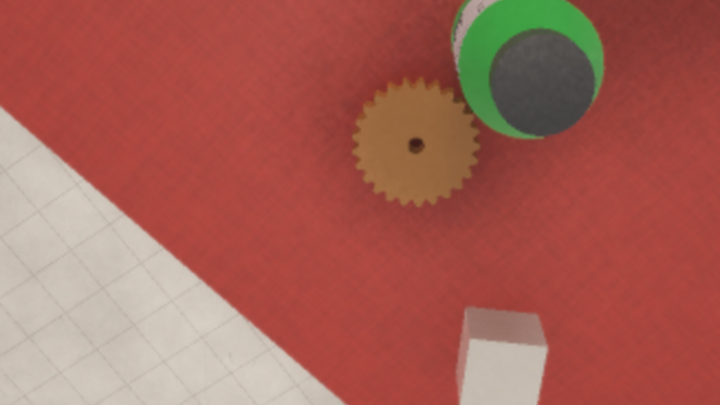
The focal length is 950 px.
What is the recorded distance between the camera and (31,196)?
1.301ft

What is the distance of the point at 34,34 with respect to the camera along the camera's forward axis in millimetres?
375

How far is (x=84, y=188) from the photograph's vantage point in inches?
15.52

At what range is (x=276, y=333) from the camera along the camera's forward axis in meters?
0.410

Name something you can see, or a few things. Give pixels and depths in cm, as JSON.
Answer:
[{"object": "bottle", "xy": [525, 58], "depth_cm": 27.4}, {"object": "cube", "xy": [500, 362], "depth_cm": 37.4}, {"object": "gear", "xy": [408, 122], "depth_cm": 36.7}]

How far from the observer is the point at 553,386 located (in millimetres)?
411

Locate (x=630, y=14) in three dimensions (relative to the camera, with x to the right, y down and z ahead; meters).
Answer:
(0.103, -0.072, 0.361)

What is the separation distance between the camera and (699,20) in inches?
14.17

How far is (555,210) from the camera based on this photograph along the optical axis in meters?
0.386

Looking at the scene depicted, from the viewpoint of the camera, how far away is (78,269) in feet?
1.330
